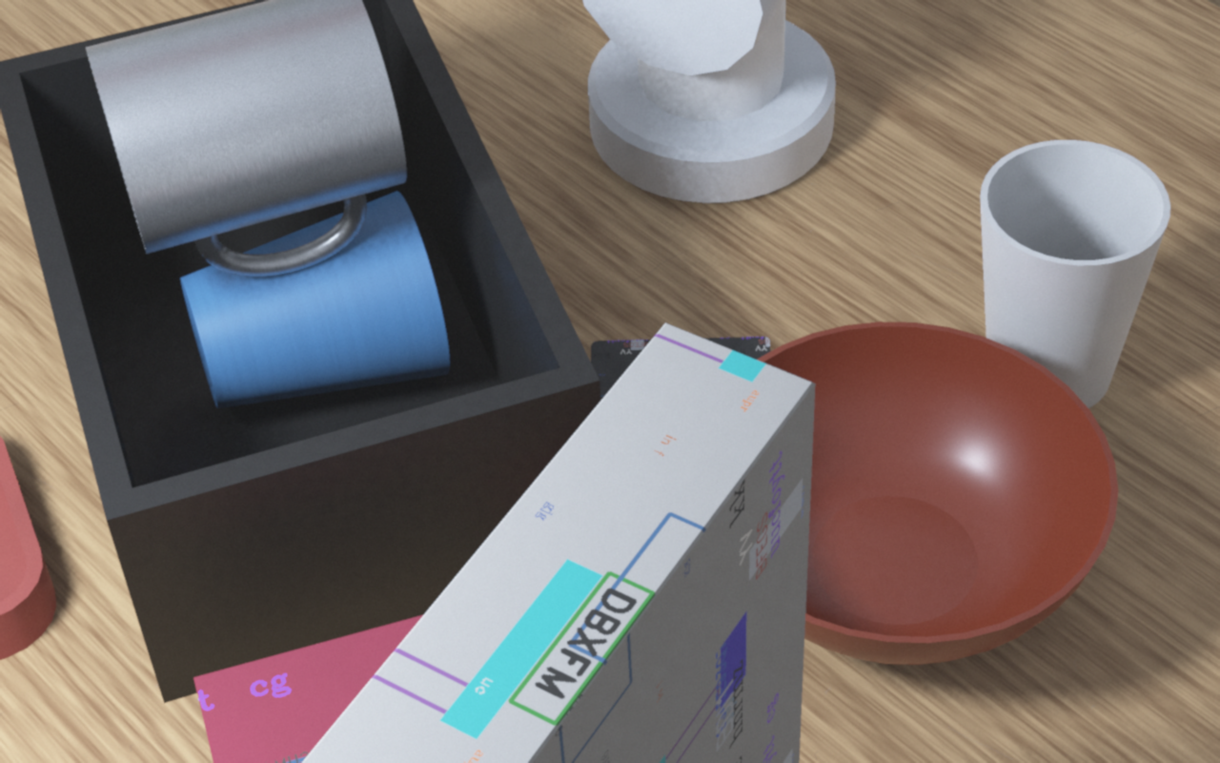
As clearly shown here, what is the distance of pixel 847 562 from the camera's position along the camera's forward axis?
96.7 centimetres

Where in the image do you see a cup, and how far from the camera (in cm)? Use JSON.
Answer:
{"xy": [323, 316], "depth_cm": 98.9}

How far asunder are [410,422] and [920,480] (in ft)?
0.820

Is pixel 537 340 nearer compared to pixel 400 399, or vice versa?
pixel 537 340

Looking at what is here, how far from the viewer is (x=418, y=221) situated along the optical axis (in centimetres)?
113.1

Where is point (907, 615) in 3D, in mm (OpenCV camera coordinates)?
(127, 100, 946)

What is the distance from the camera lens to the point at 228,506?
0.865m

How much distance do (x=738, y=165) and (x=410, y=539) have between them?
30.2 centimetres

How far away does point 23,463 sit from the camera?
40.60 inches

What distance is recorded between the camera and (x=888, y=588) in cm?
95.6

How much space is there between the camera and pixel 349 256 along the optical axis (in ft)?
3.261

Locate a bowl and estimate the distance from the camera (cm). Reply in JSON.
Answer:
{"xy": [943, 491], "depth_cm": 99.1}

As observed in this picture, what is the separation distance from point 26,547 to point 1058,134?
1.857 feet

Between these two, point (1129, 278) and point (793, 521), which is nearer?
point (793, 521)

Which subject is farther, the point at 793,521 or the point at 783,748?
the point at 783,748

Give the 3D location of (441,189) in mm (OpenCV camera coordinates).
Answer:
(-80, -92, 1059)

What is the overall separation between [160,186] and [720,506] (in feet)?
1.199

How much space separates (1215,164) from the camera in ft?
3.748

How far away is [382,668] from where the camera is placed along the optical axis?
58.8 centimetres
